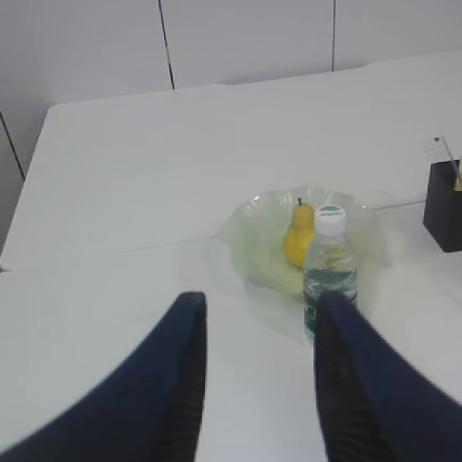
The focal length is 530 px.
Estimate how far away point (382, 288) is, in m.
0.685
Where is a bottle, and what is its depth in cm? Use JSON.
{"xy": [329, 263], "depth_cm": 54.5}
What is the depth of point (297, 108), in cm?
115.9
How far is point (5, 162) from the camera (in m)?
1.314
